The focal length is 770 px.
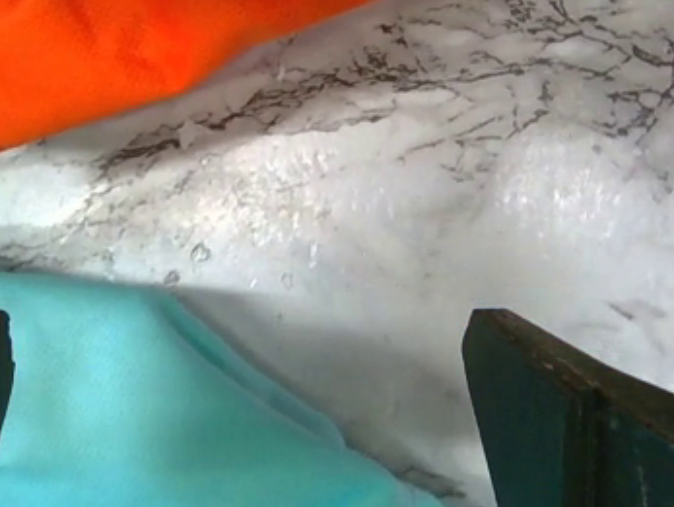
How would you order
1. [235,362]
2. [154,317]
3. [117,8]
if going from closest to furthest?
[117,8], [154,317], [235,362]

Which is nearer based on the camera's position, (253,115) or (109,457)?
(109,457)

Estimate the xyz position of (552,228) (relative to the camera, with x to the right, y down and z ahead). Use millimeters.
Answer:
(58, -7, 213)

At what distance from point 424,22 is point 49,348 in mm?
137

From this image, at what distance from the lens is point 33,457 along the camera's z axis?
7.31 inches

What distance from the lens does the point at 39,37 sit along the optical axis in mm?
186

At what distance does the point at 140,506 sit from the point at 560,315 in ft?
0.393

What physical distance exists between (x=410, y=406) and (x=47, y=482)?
9.9 centimetres

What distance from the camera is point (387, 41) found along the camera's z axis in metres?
0.222

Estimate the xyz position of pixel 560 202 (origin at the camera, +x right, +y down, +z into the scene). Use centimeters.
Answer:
(6.0, -1.4, 21.2)

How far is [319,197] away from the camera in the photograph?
8.86 inches

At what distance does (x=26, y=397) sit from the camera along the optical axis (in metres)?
0.190

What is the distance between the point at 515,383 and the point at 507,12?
12.7cm

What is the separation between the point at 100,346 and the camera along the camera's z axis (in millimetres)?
195

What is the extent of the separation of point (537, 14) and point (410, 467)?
0.429 ft

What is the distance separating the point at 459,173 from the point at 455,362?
5.2cm

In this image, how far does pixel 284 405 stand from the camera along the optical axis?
0.725 feet

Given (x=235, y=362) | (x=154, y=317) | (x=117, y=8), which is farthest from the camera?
(x=235, y=362)

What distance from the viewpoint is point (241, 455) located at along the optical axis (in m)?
0.191

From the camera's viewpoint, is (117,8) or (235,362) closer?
(117,8)

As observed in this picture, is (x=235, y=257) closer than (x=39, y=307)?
No

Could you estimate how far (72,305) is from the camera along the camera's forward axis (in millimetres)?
200

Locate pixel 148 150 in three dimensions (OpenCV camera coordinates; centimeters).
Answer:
(-5.9, -3.2, 23.6)
